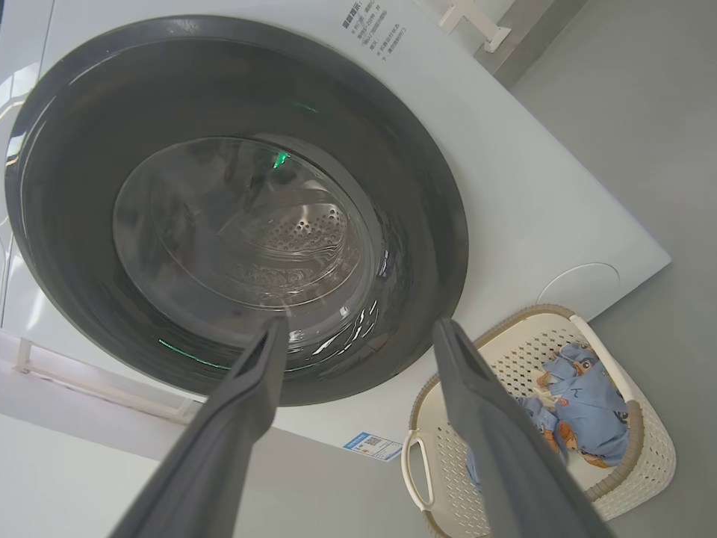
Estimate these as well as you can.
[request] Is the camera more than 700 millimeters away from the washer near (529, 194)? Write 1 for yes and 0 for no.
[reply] 0
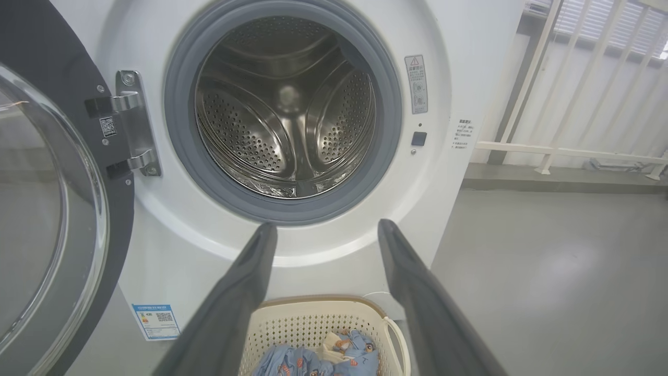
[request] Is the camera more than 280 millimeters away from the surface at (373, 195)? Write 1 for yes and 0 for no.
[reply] 1
